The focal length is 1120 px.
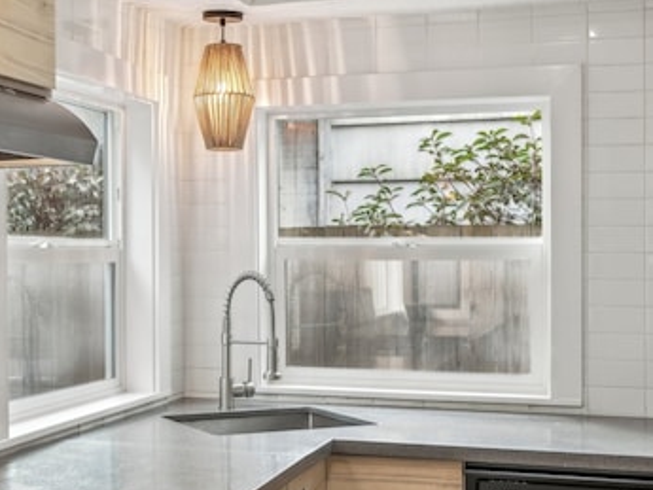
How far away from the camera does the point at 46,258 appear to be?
3.14m

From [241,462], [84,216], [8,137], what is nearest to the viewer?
[8,137]

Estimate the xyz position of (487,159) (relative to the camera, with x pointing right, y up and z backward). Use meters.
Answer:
(0.52, 0.28, -3.74)

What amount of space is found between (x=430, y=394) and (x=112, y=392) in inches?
40.2

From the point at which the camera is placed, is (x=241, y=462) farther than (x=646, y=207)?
No

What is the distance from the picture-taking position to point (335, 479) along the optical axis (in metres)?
3.04

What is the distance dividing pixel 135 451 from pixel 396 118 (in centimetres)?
154

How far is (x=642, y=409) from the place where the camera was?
3502 millimetres

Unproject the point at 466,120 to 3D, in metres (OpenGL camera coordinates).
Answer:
(0.46, 0.41, -3.74)

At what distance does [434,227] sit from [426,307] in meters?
0.27

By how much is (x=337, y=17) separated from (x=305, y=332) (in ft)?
3.49

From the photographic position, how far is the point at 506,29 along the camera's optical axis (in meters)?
3.61

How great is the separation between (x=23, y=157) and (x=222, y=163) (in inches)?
67.7

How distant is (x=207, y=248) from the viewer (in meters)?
3.87

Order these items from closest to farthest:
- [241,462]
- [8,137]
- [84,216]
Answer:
1. [8,137]
2. [241,462]
3. [84,216]

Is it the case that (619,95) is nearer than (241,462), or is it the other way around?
(241,462)

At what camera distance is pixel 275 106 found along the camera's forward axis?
12.5 feet

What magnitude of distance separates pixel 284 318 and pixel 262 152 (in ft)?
1.90

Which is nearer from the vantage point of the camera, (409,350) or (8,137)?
(8,137)

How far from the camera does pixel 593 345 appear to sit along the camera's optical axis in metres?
3.54

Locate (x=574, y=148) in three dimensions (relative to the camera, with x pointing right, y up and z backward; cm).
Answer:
(76, 30, -353)

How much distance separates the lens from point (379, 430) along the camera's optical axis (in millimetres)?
3176

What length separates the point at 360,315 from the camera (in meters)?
3.83
